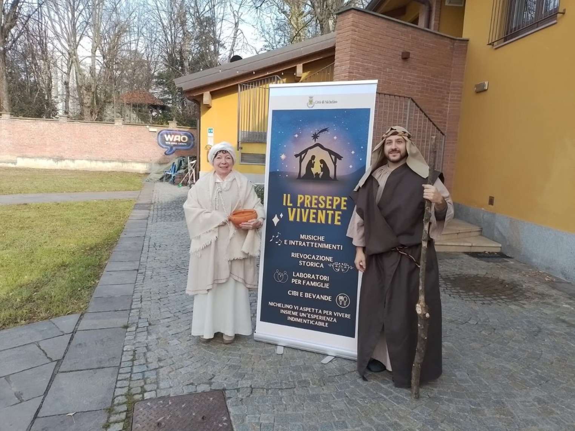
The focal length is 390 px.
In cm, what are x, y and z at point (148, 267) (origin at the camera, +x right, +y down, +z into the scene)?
(-208, 78, 584)

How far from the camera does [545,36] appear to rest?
6.31m

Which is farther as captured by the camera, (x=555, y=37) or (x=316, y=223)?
(x=555, y=37)

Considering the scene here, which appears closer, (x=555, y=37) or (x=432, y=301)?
(x=432, y=301)

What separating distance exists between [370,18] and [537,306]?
5.98 metres

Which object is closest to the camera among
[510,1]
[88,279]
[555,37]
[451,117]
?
[88,279]

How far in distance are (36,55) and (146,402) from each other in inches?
1442

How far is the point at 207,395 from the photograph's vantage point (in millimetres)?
2801

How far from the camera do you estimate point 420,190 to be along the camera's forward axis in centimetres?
270

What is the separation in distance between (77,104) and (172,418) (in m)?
37.7

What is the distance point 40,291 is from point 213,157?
3072 mm

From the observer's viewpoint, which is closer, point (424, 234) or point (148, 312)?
point (424, 234)

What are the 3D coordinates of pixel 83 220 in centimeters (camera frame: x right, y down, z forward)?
(-462, 11, 884)

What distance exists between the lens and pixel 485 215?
7691mm

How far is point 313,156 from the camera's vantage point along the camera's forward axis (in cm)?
322

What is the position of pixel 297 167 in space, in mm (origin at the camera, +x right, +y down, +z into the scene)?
(81, -407, 3287)

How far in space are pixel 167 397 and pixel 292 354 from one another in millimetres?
1122

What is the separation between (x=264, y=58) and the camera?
1198cm

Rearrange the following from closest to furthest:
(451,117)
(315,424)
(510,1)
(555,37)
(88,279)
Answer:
(315,424)
(88,279)
(555,37)
(510,1)
(451,117)

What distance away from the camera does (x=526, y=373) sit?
319 centimetres

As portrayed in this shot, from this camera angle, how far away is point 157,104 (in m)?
35.0

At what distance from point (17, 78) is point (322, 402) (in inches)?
1482

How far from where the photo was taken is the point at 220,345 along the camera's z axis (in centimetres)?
353
